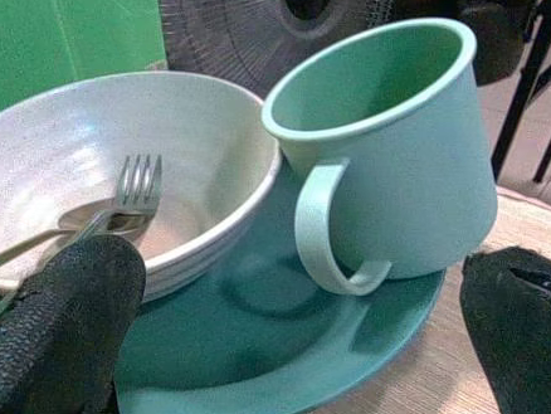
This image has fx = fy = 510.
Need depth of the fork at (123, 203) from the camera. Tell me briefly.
10.4in or so.
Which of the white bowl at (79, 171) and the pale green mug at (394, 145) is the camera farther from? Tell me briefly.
The white bowl.
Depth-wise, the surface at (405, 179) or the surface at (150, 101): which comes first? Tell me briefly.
Looks like the surface at (405, 179).
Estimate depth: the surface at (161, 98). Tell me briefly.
10.6in or so.
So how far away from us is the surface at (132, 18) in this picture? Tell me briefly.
About 14.4in.
